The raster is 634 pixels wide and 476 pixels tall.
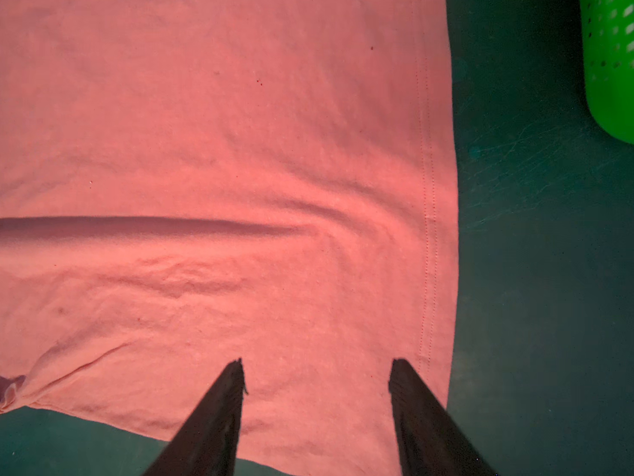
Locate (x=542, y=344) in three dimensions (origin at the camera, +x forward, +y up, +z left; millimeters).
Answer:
(204, -66, -152)

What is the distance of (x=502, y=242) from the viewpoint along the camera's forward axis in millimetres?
199

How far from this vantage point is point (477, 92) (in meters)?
0.188

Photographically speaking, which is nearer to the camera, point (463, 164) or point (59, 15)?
point (463, 164)

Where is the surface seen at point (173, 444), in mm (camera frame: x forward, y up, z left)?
(65, -42, 32)

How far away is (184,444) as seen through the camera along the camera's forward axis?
6.5 cm

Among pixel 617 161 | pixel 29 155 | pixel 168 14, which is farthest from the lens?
pixel 29 155

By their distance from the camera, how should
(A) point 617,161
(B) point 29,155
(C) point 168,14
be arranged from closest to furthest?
1. (A) point 617,161
2. (C) point 168,14
3. (B) point 29,155

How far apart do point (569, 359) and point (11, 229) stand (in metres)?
0.466

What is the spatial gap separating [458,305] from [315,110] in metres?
0.165

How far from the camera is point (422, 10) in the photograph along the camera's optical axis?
0.610 ft

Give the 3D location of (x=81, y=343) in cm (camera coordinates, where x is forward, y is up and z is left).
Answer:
(26.6, -9.0, 21.8)

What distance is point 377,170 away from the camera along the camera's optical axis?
0.204 meters

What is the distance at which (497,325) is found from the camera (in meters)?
0.207

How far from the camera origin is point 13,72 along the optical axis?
245 mm

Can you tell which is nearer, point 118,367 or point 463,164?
point 463,164

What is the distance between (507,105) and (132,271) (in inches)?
12.26

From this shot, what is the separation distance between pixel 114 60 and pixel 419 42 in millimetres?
242

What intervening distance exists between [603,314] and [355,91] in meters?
0.214

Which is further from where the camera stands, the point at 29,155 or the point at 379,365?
the point at 29,155

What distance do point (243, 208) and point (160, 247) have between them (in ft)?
0.266

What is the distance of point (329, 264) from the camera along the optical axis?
8.62 inches

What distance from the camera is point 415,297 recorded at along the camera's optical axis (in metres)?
0.213
